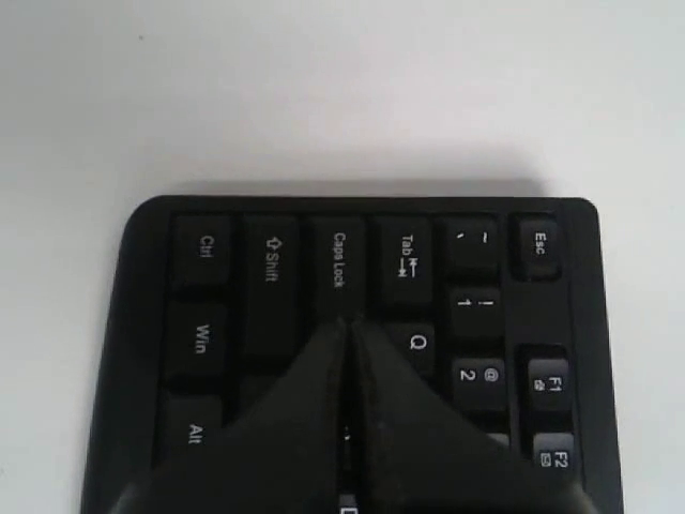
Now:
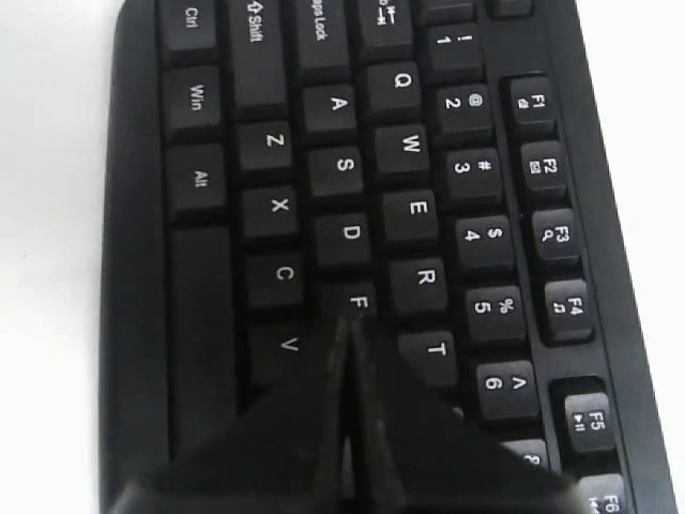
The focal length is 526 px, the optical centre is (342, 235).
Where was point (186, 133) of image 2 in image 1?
[187, 377]
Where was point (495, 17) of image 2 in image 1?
[519, 277]
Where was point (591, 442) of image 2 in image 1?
out of view
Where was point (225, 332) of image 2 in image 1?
out of view
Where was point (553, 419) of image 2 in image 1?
out of view
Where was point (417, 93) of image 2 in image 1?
[433, 358]
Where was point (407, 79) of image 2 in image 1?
[423, 341]
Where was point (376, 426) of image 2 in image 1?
on the gripper
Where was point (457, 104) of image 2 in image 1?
[473, 375]
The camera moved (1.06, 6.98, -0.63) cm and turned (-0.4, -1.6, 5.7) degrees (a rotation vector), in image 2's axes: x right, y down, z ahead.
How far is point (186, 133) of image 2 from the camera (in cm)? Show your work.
Match in image 1: (187, 377)
Lens distortion: small
With the camera's turn undone = (187, 377) rotated by (0.4, 1.6, -5.7) degrees = (218, 386)
Parallax in y = 386 - 133 = 253 px
Pixels from centre = 386 - 235 = 151 px
Depth = (focal length * move down - pixels from centre * move ahead) / parallax = (526 * 6.98 - 151 * (-0.63)) / 253 = (3671.48 - (-95.13)) / 253 = 3766.61 / 253 = 14.9 cm
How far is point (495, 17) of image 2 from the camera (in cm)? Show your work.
Match in image 1: (519, 277)
Lens distortion: small
With the camera's turn undone = (519, 277) rotated by (0.4, 1.6, -5.7) degrees = (539, 255)
Parallax in y = 255 - 17 = 238 px
Pixels from centre = 255 - 235 = 20 px
Depth = (focal length * move down - pixels from centre * move ahead) / parallax = (526 * 6.98 - 20 * (-0.63)) / 238 = (3671.48 - (-12.6)) / 238 = 3684.08 / 238 = 15.5 cm
